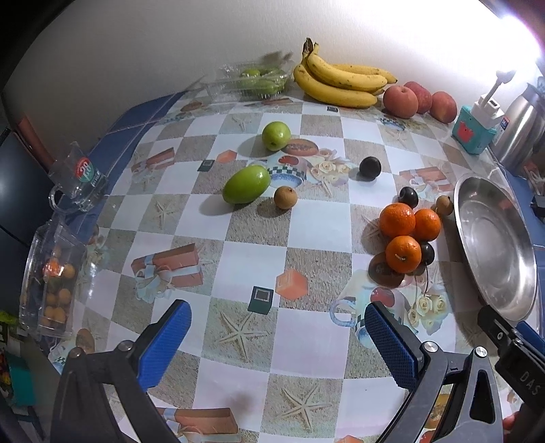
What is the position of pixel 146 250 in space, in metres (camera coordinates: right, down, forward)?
(-0.159, 0.012, 0.223)

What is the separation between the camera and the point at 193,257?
0.214m

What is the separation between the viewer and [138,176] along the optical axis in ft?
0.942

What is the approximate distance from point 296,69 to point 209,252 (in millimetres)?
378

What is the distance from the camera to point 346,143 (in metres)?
0.276

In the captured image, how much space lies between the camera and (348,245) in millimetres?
208

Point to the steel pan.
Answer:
(480, 281)

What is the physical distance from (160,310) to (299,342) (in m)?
0.146

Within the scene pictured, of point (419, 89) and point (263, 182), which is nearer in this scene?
point (263, 182)

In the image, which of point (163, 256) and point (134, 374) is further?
point (163, 256)

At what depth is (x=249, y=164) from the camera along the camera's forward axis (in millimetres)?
268

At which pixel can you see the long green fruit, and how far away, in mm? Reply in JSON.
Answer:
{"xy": [246, 184], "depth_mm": 215}

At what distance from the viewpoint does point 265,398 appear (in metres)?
0.147

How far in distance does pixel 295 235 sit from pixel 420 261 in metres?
0.139

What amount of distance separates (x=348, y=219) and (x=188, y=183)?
0.700 feet

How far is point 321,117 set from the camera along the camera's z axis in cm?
30.6

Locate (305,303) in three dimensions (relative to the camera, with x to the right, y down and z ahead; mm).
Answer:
(26, 57, 184)

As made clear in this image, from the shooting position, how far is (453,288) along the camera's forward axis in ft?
0.564

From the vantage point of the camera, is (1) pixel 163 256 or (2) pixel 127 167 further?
(2) pixel 127 167
